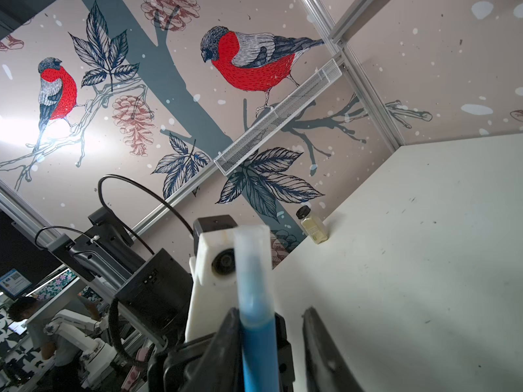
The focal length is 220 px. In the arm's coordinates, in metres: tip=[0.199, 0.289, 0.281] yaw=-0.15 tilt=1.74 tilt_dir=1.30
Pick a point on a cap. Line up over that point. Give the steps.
Cap: at (251, 265)
Spot straight below the gripper: (270, 318)
Error right in the image ≈ 0.007 m (as if seen from straight overhead; perspective puts the point's pixel left of the landing spot)
Error up in the image ≈ 0.002 m
Image right, in the arm's axes = (cos(yaw), sin(yaw)) = (cos(-0.15), sin(-0.15)) = (0.989, -0.149)
Image up, in the arm's axes = (-sin(yaw), cos(yaw)) = (0.149, 0.989)
Move = error right * image right + error up * image up = 0.007 * (0.989, -0.149) + 0.002 * (0.149, 0.989) = (0.007, 0.001) m
Target = tip + move = (0.199, 0.289) + (0.007, 0.001) = (0.206, 0.290) m
Distance to move = sqrt(0.007^2 + 0.001^2) = 0.007 m
Lined up to begin with (within 0.02 m)? 0.007 < 0.02, so yes
